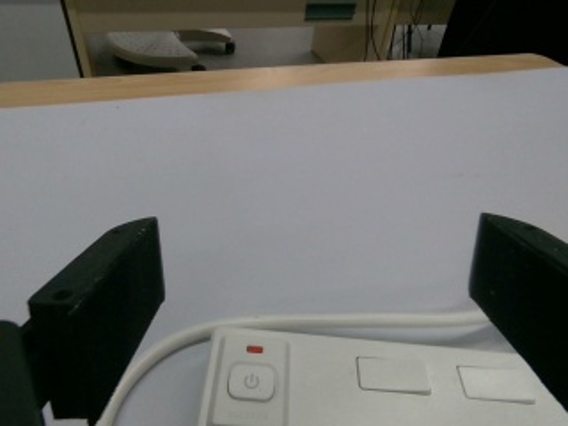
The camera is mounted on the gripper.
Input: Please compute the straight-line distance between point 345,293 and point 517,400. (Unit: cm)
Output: 9.2
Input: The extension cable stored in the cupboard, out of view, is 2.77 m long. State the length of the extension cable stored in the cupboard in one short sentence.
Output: The extension cable in the cupboard is 2.77 m long.
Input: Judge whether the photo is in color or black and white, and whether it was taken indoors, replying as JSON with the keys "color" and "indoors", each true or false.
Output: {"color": true, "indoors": true}
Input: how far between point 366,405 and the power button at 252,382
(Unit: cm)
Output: 4.5
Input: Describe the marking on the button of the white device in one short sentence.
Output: It has a power symbol, a broken circle with a short vertical line at the top.
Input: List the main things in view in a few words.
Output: Black gripper fingers, white power strip, white cord, table
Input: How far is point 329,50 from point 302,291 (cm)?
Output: 184.6
